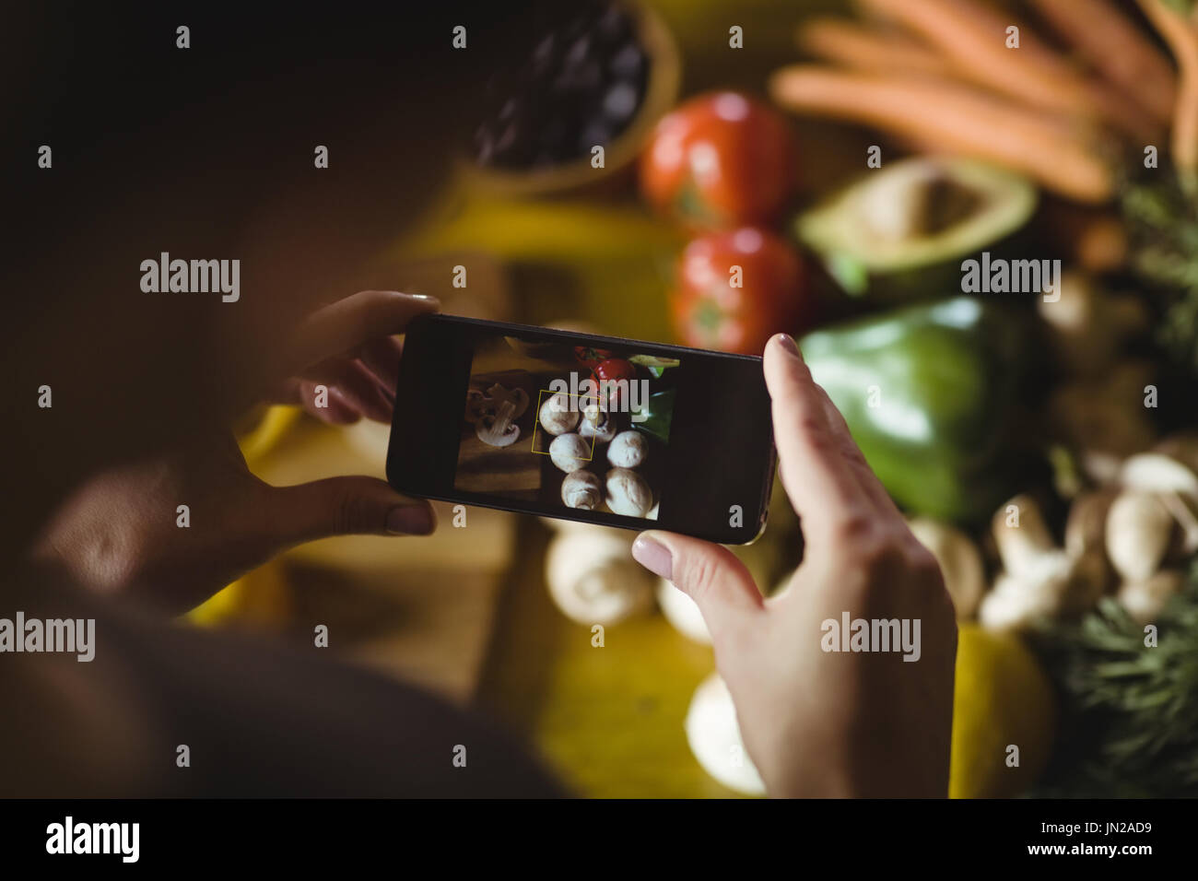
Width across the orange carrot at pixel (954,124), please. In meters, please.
0.033
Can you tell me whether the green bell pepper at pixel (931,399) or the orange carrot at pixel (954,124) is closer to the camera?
green bell pepper
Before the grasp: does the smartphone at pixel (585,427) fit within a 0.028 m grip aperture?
no
